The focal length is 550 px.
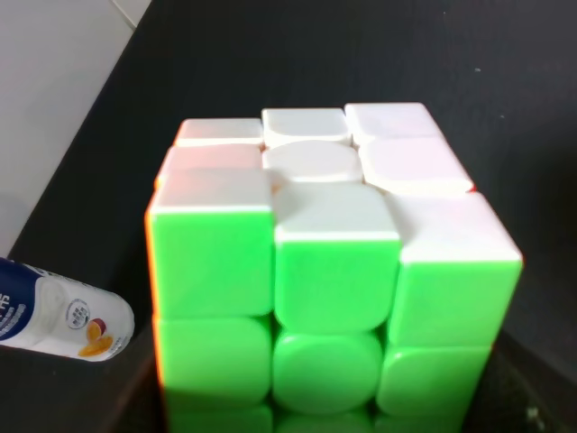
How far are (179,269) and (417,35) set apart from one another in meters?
0.38

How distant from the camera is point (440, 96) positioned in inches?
15.28

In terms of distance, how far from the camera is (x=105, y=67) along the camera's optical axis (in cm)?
52.8

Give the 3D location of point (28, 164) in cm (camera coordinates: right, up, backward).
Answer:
(-23.3, 4.4, -49.7)

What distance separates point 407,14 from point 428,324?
38.4 cm

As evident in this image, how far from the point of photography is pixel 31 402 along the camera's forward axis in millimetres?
412

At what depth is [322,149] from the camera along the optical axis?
0.333ft

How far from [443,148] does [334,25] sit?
0.37 m

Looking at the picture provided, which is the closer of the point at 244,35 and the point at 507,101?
the point at 507,101

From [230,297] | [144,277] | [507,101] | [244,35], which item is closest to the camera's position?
[230,297]

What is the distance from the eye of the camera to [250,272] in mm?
81

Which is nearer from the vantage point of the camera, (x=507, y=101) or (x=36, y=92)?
(x=507, y=101)

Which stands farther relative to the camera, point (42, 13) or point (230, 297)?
point (42, 13)

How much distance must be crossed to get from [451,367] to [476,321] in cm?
1.0

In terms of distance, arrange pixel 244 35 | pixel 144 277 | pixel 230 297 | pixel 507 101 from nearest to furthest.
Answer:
pixel 230 297 < pixel 507 101 < pixel 144 277 < pixel 244 35

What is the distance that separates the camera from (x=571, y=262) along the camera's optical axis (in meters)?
0.32

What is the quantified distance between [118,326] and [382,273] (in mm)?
336

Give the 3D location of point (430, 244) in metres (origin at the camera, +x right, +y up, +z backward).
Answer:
(0.021, -0.005, -0.080)

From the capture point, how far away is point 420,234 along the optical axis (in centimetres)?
8.3

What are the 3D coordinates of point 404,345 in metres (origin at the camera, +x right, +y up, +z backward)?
(0.018, -0.021, -0.087)

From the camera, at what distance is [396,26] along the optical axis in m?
0.42

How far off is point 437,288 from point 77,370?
0.39 m

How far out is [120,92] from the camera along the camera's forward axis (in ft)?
1.65
